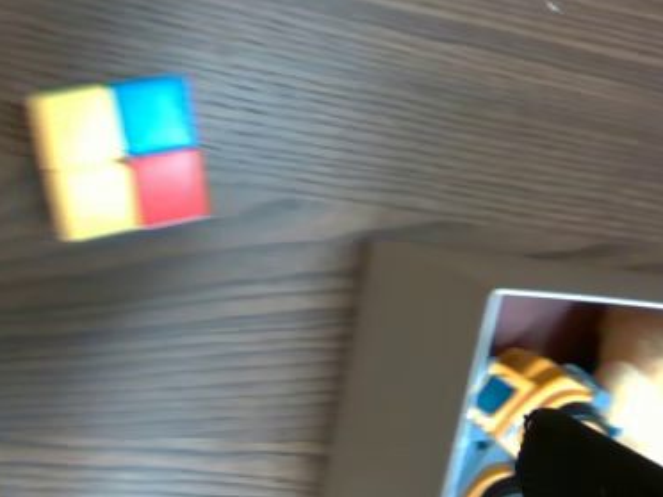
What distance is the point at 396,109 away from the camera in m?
0.274

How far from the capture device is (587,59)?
30.7cm

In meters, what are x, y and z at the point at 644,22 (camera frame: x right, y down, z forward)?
(0.157, -0.115, 0.315)

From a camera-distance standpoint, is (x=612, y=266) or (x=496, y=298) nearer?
(x=496, y=298)

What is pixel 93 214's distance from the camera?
0.183 meters

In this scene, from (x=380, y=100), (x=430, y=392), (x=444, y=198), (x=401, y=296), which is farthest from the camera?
(x=444, y=198)

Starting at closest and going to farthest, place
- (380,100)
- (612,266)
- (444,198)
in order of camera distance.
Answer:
(380,100) → (444,198) → (612,266)

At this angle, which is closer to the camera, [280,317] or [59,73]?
[59,73]

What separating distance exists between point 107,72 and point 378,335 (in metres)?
0.160

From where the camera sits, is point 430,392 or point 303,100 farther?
point 303,100

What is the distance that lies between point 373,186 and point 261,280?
2.71 inches

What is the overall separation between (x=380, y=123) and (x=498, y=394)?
13.1cm

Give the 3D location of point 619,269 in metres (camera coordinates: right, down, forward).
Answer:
(0.154, 0.011, 0.342)

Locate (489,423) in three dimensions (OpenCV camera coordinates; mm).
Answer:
(66, 75, 266)

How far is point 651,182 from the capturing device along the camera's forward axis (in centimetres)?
33.8

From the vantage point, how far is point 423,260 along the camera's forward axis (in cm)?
23.9

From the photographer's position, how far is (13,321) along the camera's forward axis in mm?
227

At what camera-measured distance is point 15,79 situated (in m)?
0.209

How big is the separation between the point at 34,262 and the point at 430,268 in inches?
6.32

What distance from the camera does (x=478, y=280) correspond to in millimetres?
208

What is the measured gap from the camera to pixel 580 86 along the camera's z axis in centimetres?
30.9

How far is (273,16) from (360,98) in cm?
5.4
